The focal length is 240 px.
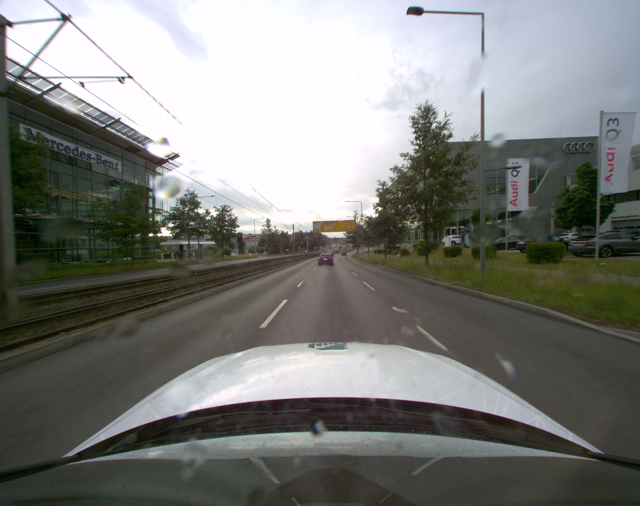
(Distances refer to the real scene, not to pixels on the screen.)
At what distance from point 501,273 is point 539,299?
401cm

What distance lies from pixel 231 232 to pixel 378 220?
33.9m

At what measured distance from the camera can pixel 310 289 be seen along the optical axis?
999 cm

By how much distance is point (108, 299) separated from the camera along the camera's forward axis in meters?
8.77

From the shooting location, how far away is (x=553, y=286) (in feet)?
23.0

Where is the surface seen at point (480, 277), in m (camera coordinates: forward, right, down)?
(9.68, 6.30, 1.05)

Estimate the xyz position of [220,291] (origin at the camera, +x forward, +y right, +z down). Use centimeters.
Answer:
(950, -411, 157)

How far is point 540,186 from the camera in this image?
148 feet

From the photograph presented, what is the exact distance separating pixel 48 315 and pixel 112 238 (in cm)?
2385

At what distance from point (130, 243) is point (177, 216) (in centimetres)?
1045

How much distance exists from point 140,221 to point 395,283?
2824cm

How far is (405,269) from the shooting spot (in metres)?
17.3

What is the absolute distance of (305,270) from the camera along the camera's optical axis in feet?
67.0

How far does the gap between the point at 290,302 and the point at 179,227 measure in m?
35.2

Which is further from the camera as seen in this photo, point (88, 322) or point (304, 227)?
point (304, 227)

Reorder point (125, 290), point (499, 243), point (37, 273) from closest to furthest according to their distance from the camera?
point (125, 290) → point (37, 273) → point (499, 243)

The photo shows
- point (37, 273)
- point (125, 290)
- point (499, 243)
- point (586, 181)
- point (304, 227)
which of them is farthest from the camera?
point (304, 227)

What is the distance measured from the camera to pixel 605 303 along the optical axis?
5455 mm

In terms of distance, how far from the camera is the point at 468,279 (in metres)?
10.1

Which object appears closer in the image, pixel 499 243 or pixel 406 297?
pixel 406 297

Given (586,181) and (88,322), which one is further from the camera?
(586,181)

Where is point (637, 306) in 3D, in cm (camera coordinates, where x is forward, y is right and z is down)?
(505, 661, 115)

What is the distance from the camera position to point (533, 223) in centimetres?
4537
